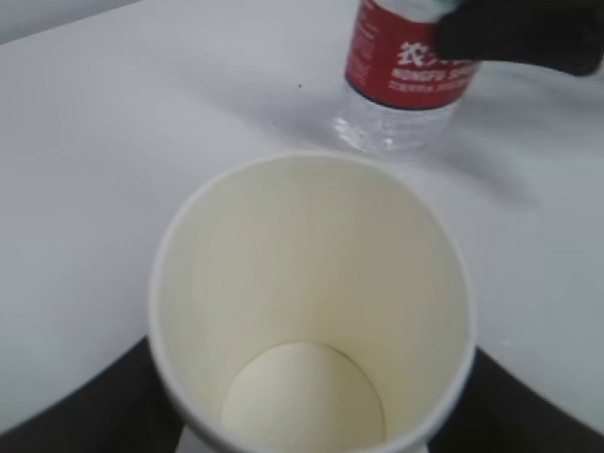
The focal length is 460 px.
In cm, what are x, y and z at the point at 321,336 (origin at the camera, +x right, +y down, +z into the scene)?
(0.6, 4.2, 15.6)

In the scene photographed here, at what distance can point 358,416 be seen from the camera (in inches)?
5.69

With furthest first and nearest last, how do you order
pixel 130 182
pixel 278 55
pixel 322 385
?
pixel 278 55, pixel 130 182, pixel 322 385

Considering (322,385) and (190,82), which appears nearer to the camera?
(322,385)

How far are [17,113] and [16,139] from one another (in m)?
0.027

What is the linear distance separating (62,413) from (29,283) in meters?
0.125

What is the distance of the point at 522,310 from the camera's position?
182mm

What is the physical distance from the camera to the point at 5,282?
0.177 m

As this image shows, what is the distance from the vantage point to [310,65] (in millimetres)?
338

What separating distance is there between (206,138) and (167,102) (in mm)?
46

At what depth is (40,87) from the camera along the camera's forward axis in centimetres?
28.5

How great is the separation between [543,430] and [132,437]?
0.065 metres

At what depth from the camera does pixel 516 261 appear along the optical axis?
0.203 meters

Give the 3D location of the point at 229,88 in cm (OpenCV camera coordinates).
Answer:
(-4.7, -8.0, 30.2)

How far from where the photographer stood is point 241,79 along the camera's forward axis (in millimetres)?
311

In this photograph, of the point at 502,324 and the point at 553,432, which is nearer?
the point at 553,432

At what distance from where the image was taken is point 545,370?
16.2 cm

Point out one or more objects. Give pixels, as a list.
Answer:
- cup (311,284)
